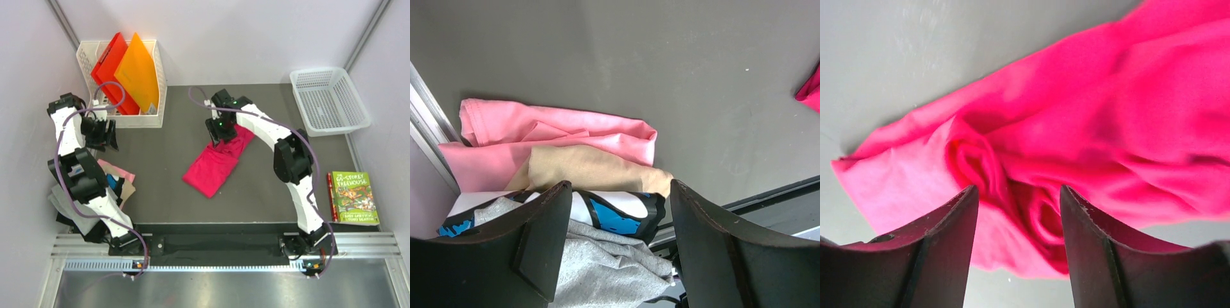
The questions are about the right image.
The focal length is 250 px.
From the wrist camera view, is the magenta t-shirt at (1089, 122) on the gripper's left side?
No.
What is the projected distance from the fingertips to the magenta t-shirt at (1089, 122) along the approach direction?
0.037 meters.
